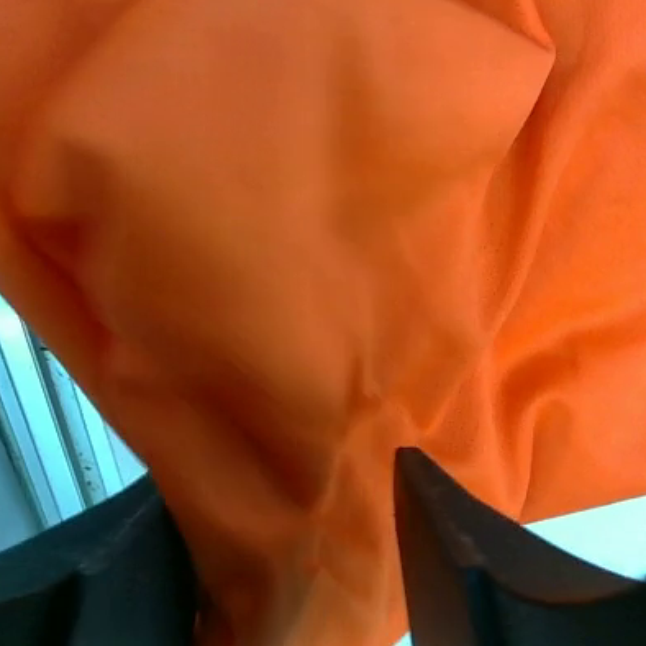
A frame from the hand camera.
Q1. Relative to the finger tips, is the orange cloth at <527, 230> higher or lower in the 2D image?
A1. higher

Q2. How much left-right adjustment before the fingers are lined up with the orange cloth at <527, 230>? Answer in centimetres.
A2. right by 5.5 centimetres

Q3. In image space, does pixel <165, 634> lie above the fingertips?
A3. no

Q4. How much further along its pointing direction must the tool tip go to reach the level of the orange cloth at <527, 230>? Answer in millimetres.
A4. 51 millimetres

